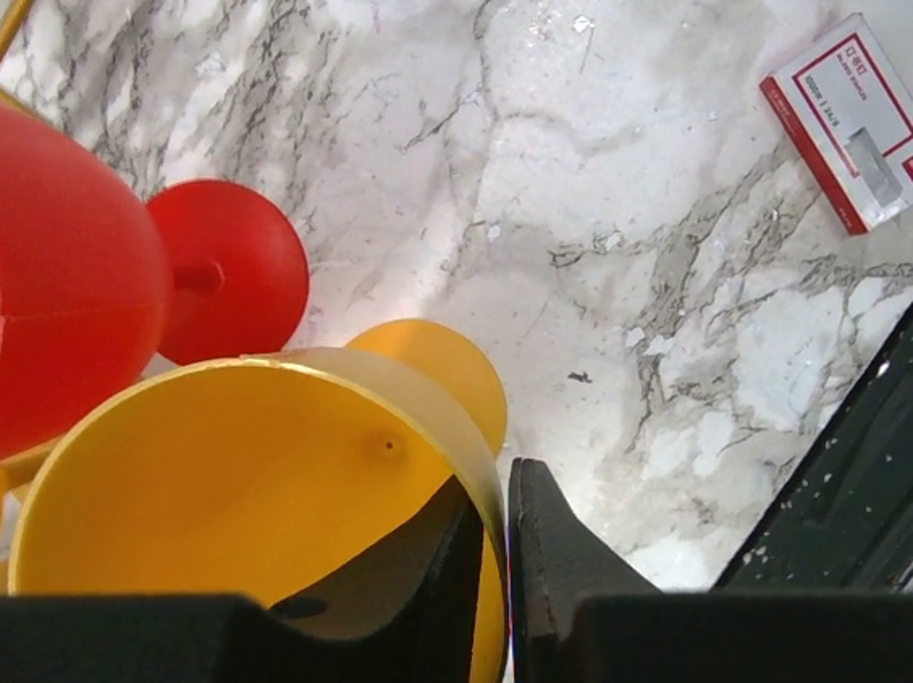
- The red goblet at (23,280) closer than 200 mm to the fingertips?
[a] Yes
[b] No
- [a]
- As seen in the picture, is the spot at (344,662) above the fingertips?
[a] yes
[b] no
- [b]
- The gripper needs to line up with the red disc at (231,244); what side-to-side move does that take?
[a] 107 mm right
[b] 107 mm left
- [b]
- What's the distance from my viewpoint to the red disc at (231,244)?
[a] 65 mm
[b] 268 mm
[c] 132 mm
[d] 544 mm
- [b]
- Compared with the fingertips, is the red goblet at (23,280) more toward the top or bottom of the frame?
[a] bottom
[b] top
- [b]
